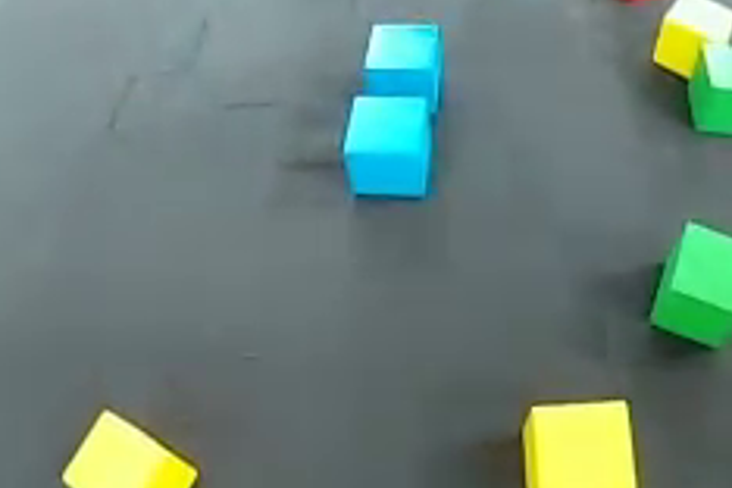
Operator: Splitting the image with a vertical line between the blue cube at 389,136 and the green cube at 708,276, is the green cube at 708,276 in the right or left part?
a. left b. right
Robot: b.
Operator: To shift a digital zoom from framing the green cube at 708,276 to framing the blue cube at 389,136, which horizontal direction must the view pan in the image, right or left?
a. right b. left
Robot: b.
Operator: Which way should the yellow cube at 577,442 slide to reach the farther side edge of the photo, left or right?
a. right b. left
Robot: b.
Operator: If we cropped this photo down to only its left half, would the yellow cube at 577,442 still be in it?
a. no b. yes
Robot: a.
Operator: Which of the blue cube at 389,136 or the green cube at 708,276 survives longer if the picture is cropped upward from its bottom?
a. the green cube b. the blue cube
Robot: b.
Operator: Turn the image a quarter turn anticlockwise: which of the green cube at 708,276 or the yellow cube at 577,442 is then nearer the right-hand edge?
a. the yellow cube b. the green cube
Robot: a.
